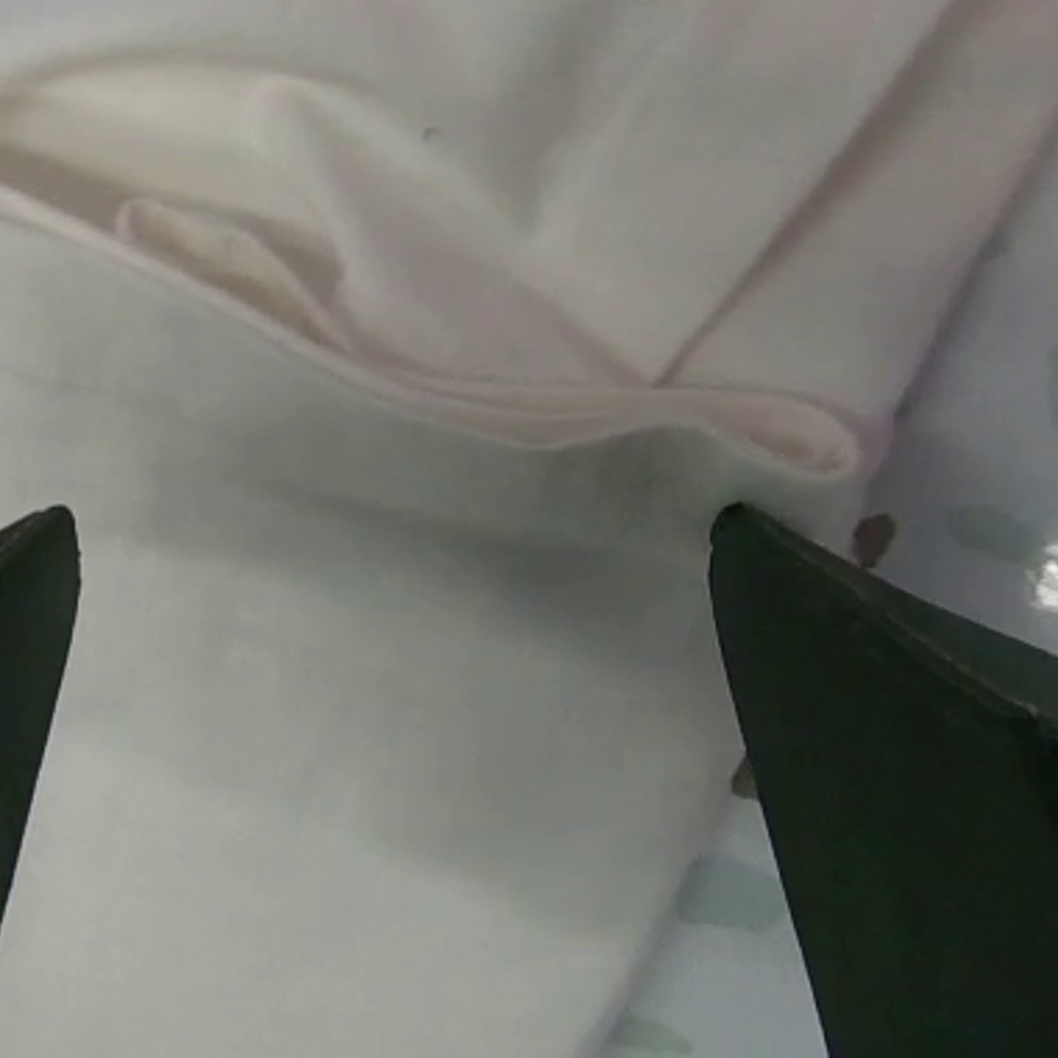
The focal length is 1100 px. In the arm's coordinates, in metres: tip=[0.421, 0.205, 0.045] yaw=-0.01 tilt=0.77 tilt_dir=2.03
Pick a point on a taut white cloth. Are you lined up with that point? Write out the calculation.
Taut white cloth: pixel (399, 165)
Going straight down, the gripper lands at: (450, 495)
Error right in the picture ≈ -0.010 m
Error up in the picture ≈ 0.050 m
Picture right, in the arm's axes = (cos(yaw), sin(yaw)) = (cos(-0.01), sin(-0.01)) = (1.000, -0.010)
Picture up, in the arm's axes = (-sin(yaw), cos(yaw)) = (0.010, 1.000)
Move = error right × picture right + error up × picture up = -0.010 × (1.000, -0.010) + 0.050 × (0.010, 1.000) = (-0.009, 0.050) m
Goal = tip + move = (0.421, 0.205) + (-0.009, 0.050) = (0.412, 0.255) m
Length of the move = √((-0.009)² + 0.050²) = 0.051 m
Lined up (within 0.02 m)? 0.051 ≥ 0.02, so no
